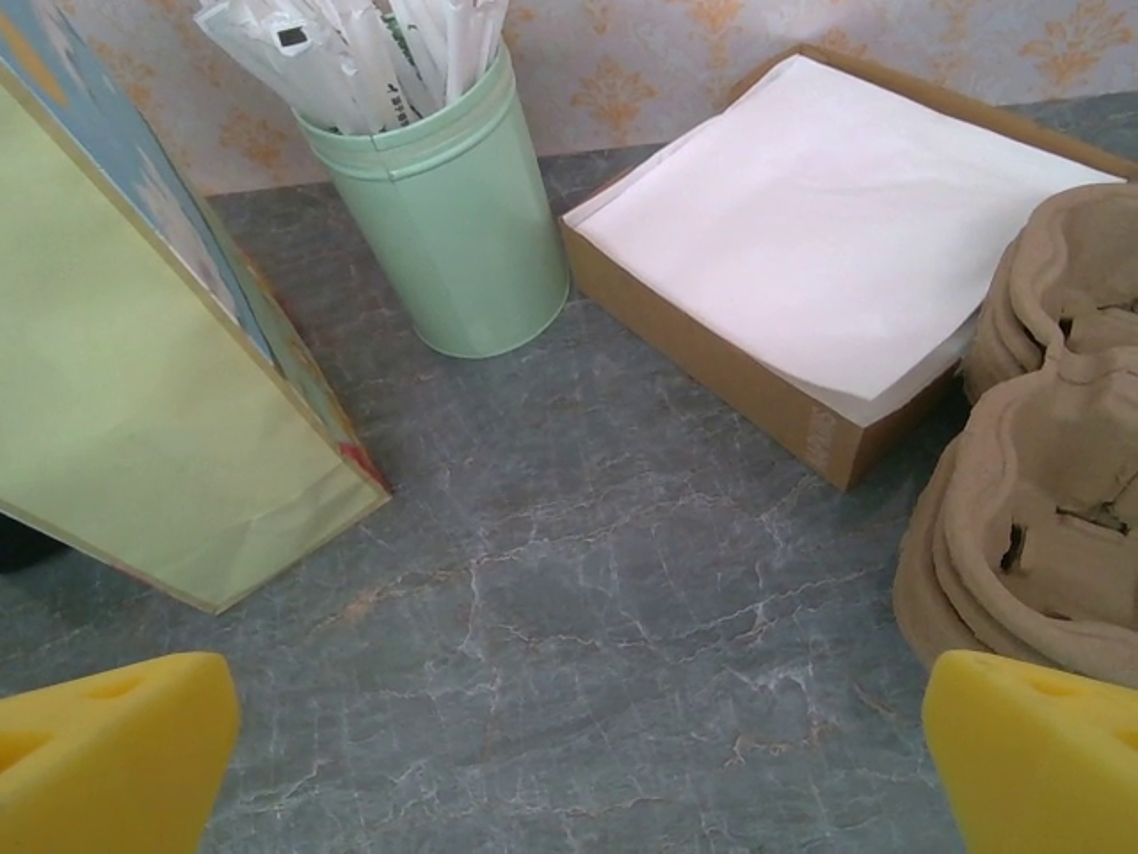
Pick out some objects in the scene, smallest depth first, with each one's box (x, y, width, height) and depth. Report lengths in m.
green paper bag: [0, 0, 388, 612]; 0.265 m
brown cardboard box: [562, 46, 576, 443]; 0.311 m
green metal bucket: [299, 50, 270, 308]; 0.329 m
white paper sheet: [567, 57, 553, 363]; 0.359 m

